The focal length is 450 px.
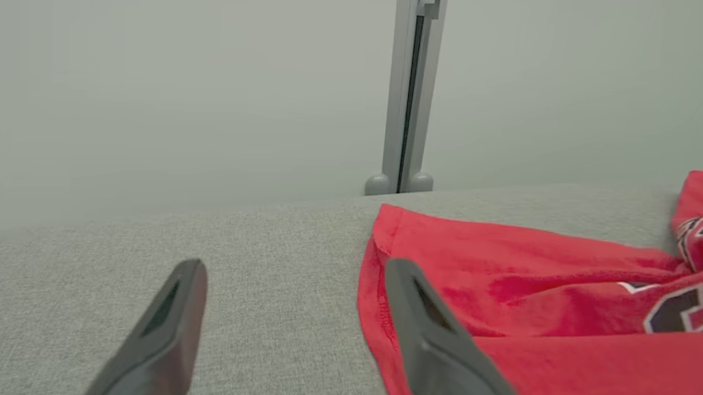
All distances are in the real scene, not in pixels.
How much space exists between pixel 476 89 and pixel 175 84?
1.447 ft

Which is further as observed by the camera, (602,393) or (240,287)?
(240,287)

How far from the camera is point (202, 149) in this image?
668 millimetres

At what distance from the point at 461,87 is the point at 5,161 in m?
0.679

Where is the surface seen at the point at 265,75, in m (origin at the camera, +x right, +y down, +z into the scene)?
(-0.121, -0.170, 0.642)

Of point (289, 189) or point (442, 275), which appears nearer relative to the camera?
point (442, 275)

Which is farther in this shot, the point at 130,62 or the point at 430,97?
the point at 430,97

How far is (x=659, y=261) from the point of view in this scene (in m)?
0.284

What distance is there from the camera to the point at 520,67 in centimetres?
71.6

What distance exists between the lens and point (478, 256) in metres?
0.292

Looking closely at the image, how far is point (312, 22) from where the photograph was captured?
2.058 ft

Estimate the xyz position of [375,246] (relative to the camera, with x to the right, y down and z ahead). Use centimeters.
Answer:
(1.6, 3.4, 31.3)

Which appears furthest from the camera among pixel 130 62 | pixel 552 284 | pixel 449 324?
pixel 130 62

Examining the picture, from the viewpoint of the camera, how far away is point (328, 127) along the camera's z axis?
0.699 meters

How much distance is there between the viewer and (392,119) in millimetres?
720

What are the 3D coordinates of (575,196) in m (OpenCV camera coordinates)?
(0.193, 0.000, 0.410)

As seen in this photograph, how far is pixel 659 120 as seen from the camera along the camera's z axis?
807 mm

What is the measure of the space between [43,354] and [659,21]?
870 mm

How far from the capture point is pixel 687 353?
195 mm

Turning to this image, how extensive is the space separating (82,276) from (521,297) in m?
0.271

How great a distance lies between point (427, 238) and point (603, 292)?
11.4cm

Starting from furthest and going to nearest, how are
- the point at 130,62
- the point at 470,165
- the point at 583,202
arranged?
the point at 470,165 → the point at 130,62 → the point at 583,202

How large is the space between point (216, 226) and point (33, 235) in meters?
0.151
